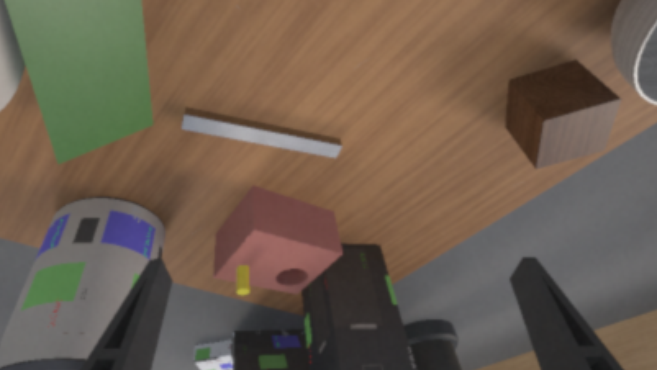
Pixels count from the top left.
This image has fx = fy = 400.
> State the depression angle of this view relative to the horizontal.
41°.
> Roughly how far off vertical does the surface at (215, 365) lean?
89°.
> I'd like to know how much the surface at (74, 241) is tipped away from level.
90°.
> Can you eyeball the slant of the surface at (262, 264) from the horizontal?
0°.
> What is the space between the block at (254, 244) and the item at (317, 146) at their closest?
0.04 m.
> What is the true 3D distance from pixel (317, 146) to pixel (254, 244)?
0.08 m.
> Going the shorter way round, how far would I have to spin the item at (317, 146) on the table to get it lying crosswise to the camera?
22°.
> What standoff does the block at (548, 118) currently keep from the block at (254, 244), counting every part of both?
0.14 m.
